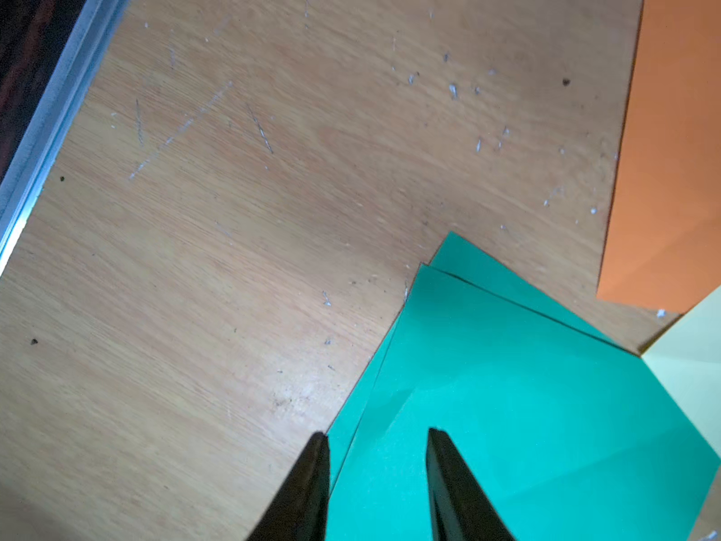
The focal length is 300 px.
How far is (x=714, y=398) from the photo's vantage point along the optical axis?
157 mm

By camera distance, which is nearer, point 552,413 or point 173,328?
point 552,413

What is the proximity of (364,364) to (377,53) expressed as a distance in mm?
171

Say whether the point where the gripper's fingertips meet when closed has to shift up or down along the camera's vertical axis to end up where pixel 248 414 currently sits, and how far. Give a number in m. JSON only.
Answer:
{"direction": "down", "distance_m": 0.030}

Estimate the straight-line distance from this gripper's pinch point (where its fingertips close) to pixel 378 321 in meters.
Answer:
0.087

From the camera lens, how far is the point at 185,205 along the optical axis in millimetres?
191

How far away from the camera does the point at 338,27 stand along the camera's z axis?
0.180 metres

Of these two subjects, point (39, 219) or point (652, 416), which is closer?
point (652, 416)

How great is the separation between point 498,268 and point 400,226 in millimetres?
60

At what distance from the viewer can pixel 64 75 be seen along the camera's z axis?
0.201 m

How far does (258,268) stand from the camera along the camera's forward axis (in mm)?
186

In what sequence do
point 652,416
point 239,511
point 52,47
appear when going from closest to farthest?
point 652,416 < point 239,511 < point 52,47

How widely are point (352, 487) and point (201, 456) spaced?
0.095 metres

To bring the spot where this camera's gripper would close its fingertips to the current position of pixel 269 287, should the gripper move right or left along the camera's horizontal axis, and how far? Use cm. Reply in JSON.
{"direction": "left", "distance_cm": 5.9}

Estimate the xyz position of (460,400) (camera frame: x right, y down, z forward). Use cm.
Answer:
(5.8, 7.0, 17.2)

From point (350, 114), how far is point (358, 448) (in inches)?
7.27

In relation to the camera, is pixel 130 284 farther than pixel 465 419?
Yes

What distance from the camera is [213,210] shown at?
189 millimetres

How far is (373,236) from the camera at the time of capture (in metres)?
0.178

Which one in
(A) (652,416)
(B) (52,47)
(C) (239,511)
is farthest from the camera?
(B) (52,47)

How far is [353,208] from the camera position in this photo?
0.589ft

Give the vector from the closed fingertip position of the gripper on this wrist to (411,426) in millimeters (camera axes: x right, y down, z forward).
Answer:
(26, 34, 81)

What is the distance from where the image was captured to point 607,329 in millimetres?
164

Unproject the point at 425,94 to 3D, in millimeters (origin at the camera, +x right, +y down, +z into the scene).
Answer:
(38, -95, 175)

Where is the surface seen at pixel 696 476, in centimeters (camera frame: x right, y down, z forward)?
(18.6, 10.7, 15.8)

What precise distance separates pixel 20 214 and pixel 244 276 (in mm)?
151

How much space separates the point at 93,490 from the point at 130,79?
0.794ft
